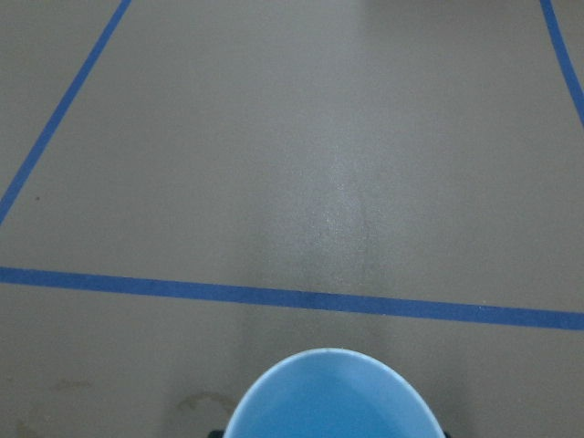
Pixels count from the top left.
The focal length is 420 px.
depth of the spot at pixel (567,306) It's about 22.9 centimetres away.
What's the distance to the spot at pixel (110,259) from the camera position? The camera is 25.6 centimetres from the spot at pixel (110,259).
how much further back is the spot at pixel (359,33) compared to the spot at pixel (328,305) About 13.1 centimetres.
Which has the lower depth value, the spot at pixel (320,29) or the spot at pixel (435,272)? The spot at pixel (435,272), it seems.
